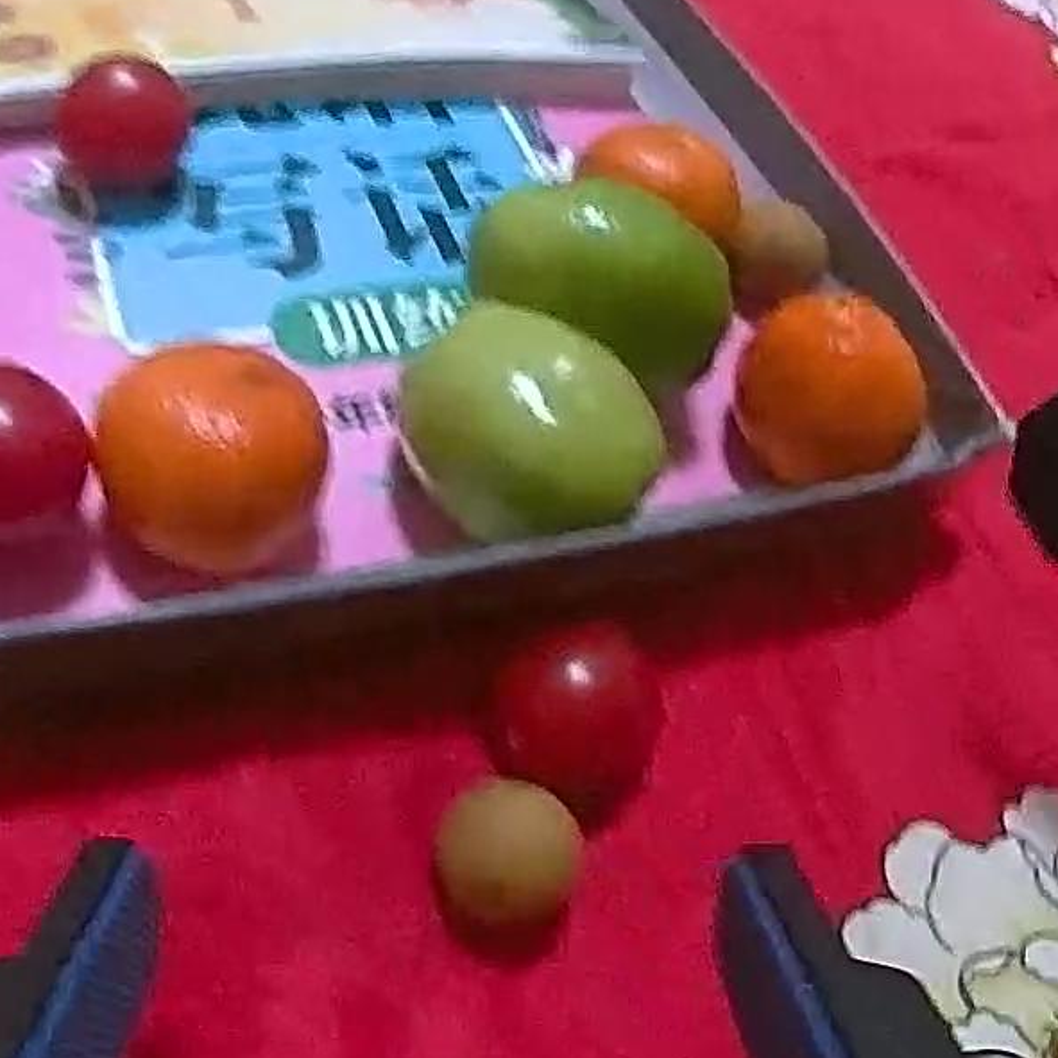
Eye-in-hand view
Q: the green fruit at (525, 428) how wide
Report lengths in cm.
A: 4.3 centimeters
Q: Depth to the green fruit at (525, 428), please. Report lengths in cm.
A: 17.7 centimeters
